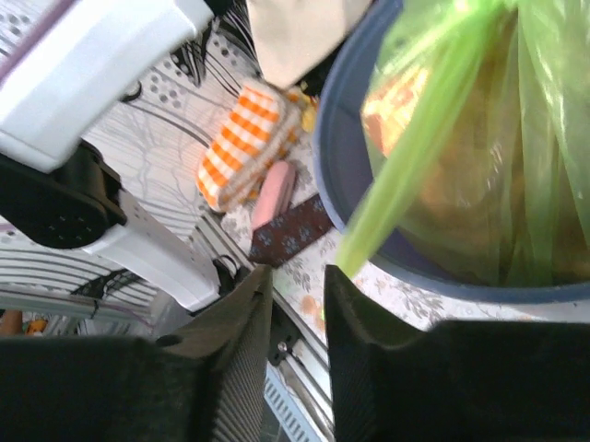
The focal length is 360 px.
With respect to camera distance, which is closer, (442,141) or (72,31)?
(442,141)

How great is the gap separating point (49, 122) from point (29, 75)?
3.4 centimetres

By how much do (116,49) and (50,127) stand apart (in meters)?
0.078

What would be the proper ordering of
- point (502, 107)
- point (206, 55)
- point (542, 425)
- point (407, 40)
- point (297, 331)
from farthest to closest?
point (206, 55), point (297, 331), point (407, 40), point (502, 107), point (542, 425)

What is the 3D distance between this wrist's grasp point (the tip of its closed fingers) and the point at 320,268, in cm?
44.3

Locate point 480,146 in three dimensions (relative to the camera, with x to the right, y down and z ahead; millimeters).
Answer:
(98, -42, 189)

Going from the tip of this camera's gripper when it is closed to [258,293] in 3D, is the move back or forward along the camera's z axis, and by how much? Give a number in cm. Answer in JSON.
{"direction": "back", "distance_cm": 4.0}

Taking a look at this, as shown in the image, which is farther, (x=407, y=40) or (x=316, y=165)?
(x=316, y=165)

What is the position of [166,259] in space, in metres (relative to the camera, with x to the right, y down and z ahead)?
(-0.151, 0.038, 0.415)

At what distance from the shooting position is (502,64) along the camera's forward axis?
173mm

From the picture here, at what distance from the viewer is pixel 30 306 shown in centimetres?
72.6

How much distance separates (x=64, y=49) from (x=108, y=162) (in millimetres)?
525

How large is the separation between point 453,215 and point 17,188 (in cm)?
31.5

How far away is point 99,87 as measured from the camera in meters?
0.253

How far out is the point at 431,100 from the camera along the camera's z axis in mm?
180

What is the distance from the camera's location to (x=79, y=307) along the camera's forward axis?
0.787m

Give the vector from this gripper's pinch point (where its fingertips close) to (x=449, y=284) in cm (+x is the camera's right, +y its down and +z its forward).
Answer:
(7.4, 1.0, 2.4)

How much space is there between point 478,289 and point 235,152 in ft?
2.002

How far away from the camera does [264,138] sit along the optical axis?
67.9 cm

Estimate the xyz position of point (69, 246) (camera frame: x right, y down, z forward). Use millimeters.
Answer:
(-208, 19, 326)

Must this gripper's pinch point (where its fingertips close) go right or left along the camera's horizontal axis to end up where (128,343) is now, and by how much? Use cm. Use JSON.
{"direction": "left", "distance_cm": 1.6}

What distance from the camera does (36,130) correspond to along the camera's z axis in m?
0.258

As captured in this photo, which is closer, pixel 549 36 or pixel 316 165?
pixel 549 36

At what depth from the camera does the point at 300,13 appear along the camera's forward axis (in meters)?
0.617

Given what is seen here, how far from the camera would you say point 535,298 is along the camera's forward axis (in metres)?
0.149

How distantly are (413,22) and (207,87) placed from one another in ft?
2.067

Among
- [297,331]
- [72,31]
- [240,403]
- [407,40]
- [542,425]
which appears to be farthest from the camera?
[297,331]
